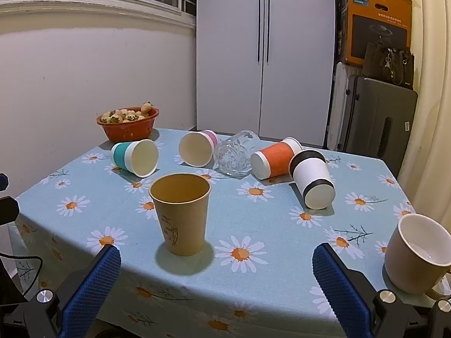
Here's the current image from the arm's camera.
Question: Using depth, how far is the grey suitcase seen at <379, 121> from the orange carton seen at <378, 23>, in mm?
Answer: 612 millimeters.

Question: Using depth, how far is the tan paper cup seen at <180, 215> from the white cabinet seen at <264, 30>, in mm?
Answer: 1646 millimeters.

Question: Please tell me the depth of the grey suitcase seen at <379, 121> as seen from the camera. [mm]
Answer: 1005 millimeters.

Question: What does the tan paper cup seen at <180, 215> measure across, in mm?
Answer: 58 millimeters.

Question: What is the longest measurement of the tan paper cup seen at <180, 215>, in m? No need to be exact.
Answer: 0.10 meters.

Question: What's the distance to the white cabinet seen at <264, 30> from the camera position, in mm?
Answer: 1421 millimeters.

